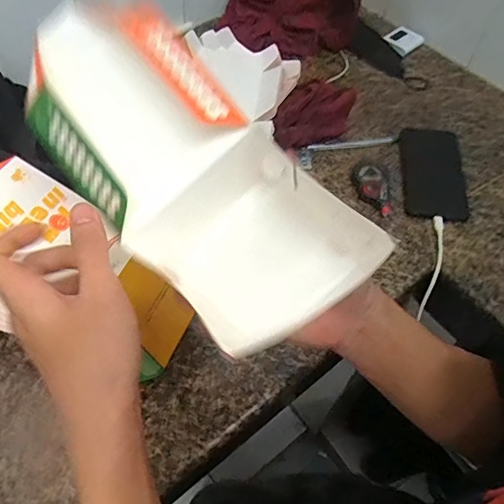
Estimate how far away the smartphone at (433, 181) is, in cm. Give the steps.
Edge pixels: (435, 129), (445, 221)
Real span parallel to the image plane ≈ 12.6 cm
Span in pixels = √((445 - 435)² + (221 - 129)²) = 93 px
Focal length ≈ 470 px
Depth = focal length × real span / span in pixels = 470 × 12.6 / 93 = 63.7 cm
